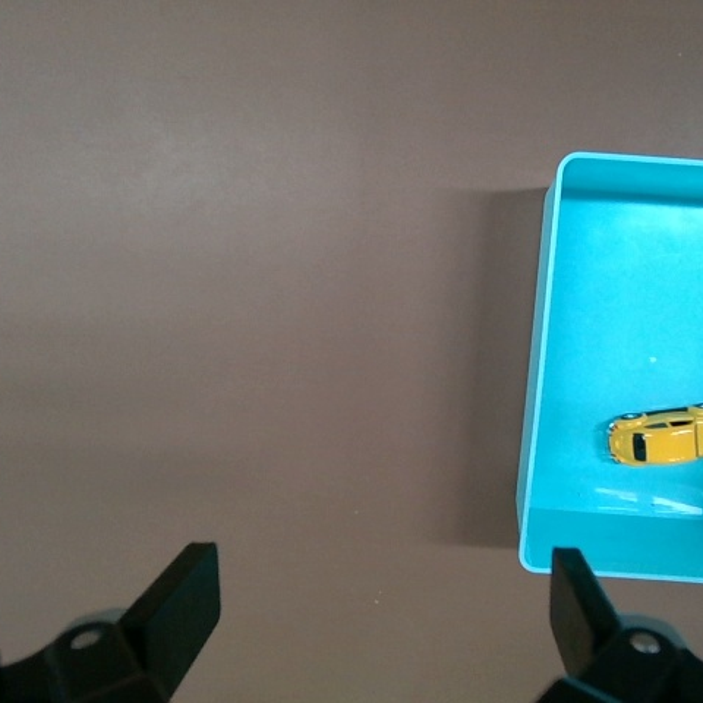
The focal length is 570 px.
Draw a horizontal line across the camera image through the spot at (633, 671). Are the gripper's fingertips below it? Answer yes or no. No
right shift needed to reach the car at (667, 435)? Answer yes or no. Yes
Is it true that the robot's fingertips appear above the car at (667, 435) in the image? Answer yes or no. No
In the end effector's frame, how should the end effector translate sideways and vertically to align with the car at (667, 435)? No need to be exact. Right: 9 in, down: 2 in
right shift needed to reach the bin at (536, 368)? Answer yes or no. Yes
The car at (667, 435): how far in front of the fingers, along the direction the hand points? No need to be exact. ~13 in
